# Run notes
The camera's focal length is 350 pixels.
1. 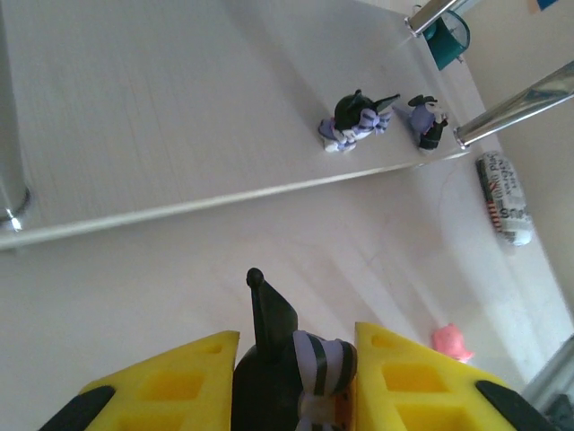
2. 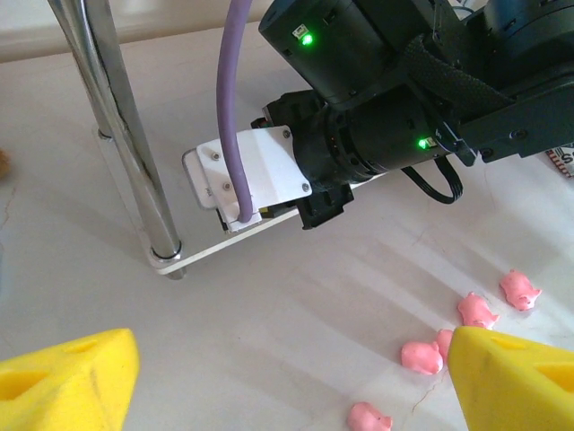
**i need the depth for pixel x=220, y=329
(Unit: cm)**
It's roughly 37.2cm from the lens.

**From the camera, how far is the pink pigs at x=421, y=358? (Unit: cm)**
Roughly 36.4cm from the viewpoint.

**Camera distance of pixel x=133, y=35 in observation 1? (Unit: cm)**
Looks like 22.3cm.

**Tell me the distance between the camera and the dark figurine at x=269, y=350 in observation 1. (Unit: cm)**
Around 7.9cm.

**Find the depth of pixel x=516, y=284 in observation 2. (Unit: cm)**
Pixel x=516, y=284 in observation 2 sits about 42.9cm away.

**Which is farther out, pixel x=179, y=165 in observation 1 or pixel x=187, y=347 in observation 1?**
The more distant is pixel x=179, y=165 in observation 1.

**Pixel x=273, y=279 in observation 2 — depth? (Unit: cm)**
Looks like 40.8cm.

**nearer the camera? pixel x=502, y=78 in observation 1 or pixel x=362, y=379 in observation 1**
That would be pixel x=362, y=379 in observation 1.

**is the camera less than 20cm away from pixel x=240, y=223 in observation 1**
nope

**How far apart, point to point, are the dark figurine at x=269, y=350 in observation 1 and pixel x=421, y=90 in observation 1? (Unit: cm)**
My estimate is 42.1cm.

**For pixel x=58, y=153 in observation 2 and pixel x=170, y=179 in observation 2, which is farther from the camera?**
Pixel x=58, y=153 in observation 2.

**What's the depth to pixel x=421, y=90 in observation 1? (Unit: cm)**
About 42.1cm from the camera.

